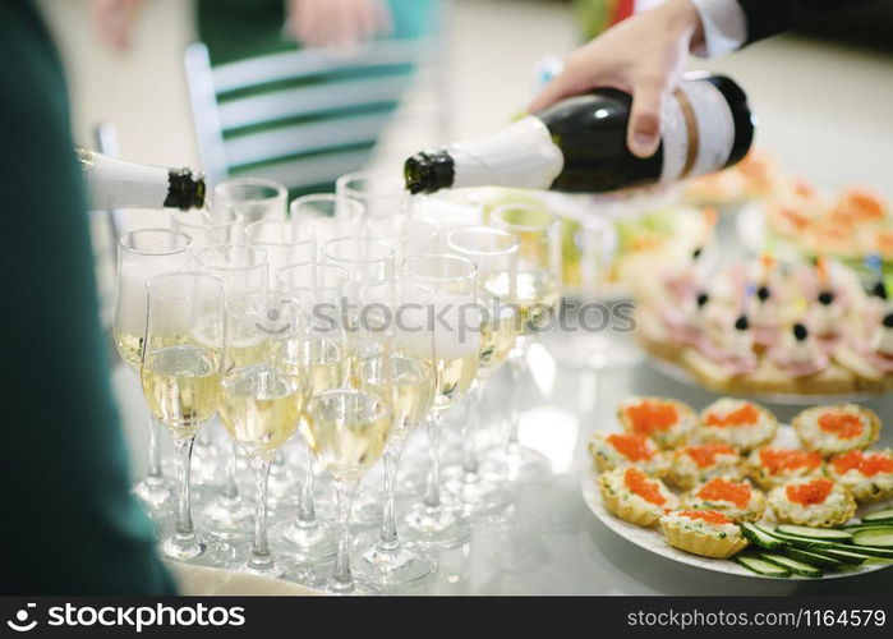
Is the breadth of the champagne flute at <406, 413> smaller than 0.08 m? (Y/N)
Y
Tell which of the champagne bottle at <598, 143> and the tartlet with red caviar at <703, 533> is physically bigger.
the champagne bottle
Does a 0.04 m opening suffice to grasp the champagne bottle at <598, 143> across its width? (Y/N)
N
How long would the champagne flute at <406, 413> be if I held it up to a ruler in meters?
0.200 m
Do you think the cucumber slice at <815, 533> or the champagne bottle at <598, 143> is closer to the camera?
the cucumber slice
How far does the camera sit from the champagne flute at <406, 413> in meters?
1.130 m
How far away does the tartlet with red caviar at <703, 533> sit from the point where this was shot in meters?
1.180 m
